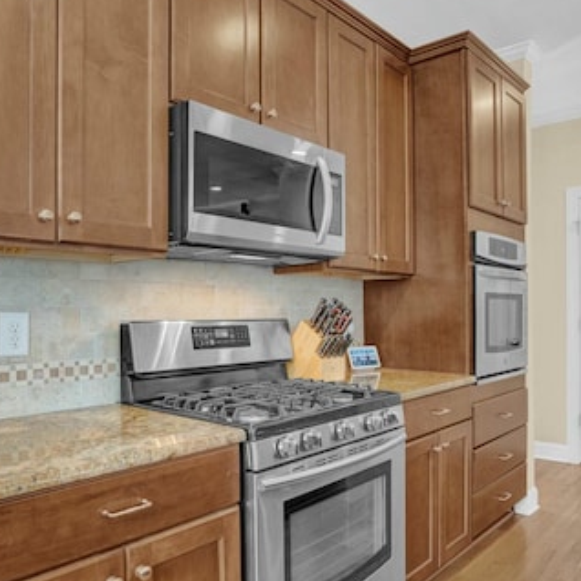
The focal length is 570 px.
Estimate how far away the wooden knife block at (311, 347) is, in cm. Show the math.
Edges: (287, 366), (348, 366)
True span ≈ 27.7 cm
Span in the image = 348 − 287 = 61 px
Distance = focal length × true span / span in the image = 570 × 27.7 / 61 = 258.8 cm
